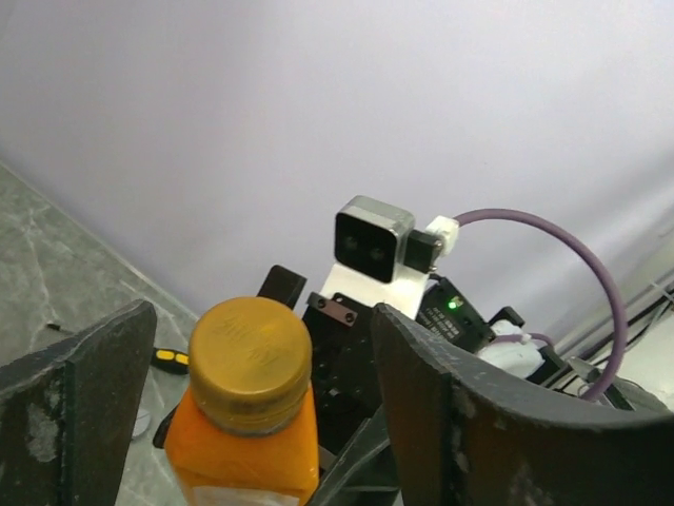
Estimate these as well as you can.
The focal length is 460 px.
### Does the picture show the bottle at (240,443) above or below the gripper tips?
below

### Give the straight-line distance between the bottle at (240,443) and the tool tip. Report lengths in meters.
0.046 m

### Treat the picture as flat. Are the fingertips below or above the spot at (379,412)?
above

